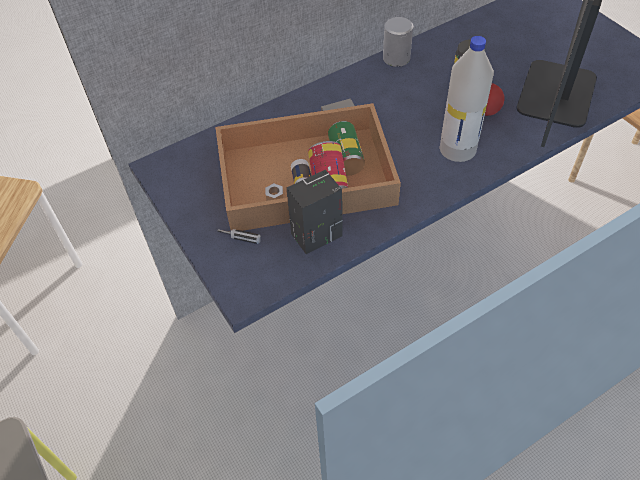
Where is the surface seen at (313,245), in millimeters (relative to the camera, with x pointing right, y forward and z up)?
(-14, 1433, -12)

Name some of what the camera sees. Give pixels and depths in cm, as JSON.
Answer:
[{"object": "can", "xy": [348, 146], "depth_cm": 153.6}]

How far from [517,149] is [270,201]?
24.33 inches

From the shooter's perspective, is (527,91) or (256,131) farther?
(527,91)

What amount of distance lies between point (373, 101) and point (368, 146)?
0.16 metres

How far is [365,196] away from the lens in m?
1.47

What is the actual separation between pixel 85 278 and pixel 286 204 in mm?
1413

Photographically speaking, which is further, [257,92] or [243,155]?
[257,92]

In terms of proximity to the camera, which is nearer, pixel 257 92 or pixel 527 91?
pixel 527 91

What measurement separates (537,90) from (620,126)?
1472 mm

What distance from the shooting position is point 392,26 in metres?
1.73

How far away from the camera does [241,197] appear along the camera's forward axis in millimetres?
1541

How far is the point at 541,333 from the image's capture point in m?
1.24

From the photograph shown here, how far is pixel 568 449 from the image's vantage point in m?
2.12

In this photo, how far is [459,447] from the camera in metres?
1.54

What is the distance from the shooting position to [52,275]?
8.470 ft

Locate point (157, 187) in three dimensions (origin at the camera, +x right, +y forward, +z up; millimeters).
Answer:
(-380, 1571, 123)

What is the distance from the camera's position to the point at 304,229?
4.503 ft
